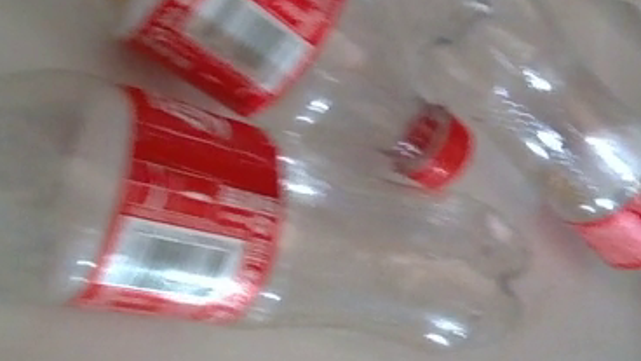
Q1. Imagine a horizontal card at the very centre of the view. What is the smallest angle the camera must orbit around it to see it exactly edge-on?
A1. 56°

